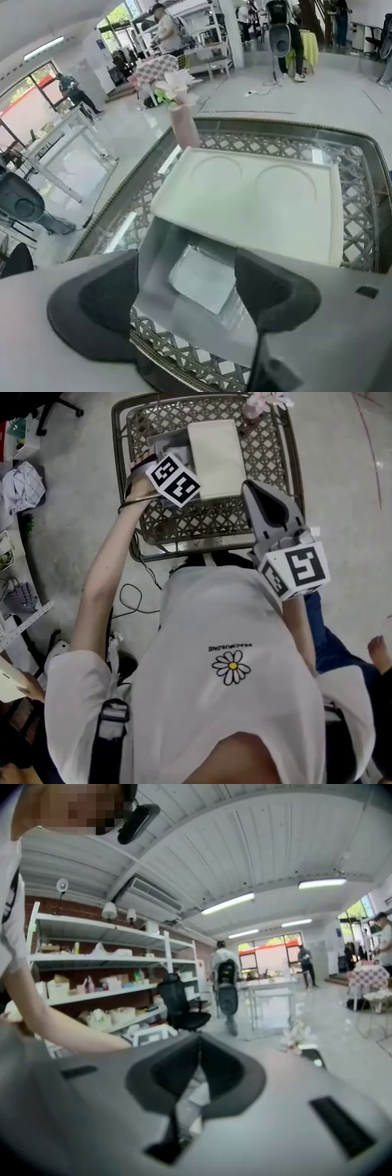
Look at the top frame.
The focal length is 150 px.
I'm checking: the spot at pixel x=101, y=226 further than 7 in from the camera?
Yes

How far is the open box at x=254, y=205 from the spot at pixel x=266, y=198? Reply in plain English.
Straight-line distance, the open box at x=254, y=205 to the spot at pixel x=266, y=198: 1.9 cm.

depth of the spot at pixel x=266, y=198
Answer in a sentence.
The distance from the camera to the spot at pixel x=266, y=198 is 20.2 cm.

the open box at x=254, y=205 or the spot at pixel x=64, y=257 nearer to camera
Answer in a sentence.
Between the open box at x=254, y=205 and the spot at pixel x=64, y=257, the one closer to the camera is the open box at x=254, y=205.

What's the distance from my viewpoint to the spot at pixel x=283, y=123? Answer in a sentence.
The range from the camera to the spot at pixel x=283, y=123 is 37.9 cm.

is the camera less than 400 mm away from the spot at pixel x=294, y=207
Yes

